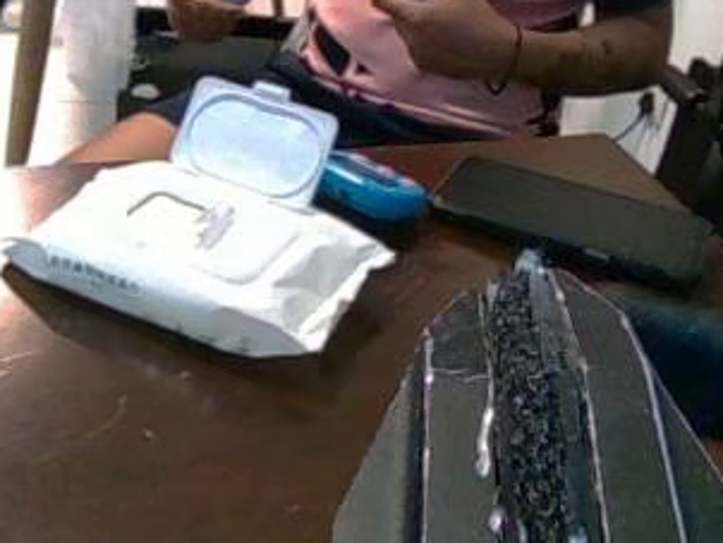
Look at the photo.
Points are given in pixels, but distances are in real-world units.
dist point (360, 111) to point (606, 388) - 33.3 inches
closest to lens, point (262, 199) or point (360, 111) - point (262, 199)
point (501, 180) observed depth - 22.9 inches
point (168, 489) depth - 14.8 inches
point (424, 173) distance from lens - 23.4 inches
point (25, 46) observed depth - 46.3 inches
point (606, 388) distance to camera - 3.3 inches
point (262, 199) distance from point (25, 46) - 32.2 inches
